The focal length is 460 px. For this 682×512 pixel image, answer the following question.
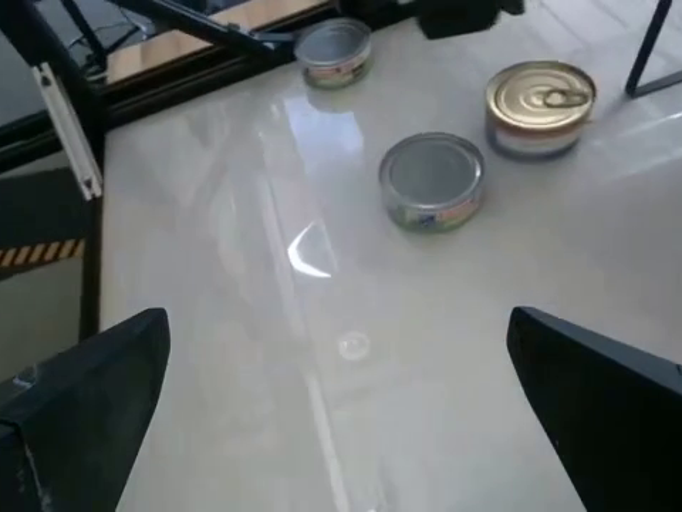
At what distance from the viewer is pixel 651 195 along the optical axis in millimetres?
380

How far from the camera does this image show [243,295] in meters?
0.398

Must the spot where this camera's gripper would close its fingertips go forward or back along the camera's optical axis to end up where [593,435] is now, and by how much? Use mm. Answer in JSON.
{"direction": "back", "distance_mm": 24}

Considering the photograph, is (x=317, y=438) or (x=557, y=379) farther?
(x=317, y=438)

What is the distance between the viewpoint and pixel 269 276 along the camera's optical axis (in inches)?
15.88

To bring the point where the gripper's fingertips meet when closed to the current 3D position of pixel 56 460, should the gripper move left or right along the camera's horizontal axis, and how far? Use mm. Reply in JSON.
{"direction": "left", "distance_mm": 42}

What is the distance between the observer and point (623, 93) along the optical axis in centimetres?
44.0

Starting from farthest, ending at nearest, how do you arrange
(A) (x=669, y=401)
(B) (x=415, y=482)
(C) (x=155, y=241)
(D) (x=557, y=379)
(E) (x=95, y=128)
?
(E) (x=95, y=128) > (C) (x=155, y=241) > (B) (x=415, y=482) > (D) (x=557, y=379) > (A) (x=669, y=401)

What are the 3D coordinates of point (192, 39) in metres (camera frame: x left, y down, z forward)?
(0.207, -0.301, 0.624)

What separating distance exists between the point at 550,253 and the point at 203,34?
0.434m

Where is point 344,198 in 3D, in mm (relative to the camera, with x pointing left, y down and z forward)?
(-2, -54, 434)

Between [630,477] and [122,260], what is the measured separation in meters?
0.451

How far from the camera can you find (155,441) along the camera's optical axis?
1.119ft

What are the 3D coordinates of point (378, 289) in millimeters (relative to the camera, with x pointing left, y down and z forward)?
(-29, 27, 378)

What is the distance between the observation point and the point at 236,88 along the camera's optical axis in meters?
0.559

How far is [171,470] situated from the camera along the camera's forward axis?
0.329m

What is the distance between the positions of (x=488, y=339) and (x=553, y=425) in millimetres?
255

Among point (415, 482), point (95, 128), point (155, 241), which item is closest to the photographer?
point (415, 482)

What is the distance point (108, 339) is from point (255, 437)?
27.6 centimetres

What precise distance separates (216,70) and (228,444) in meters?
0.445

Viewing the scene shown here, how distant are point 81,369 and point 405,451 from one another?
0.278 metres

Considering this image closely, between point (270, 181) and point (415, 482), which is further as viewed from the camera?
point (270, 181)

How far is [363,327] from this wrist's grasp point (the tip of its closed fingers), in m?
0.256

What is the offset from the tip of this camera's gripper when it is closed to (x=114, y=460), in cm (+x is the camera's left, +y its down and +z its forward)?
(4.2, 1.8, -3.2)

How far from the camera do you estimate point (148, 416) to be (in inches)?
3.60

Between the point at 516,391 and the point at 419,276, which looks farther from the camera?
the point at 419,276

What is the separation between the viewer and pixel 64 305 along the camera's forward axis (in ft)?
1.550
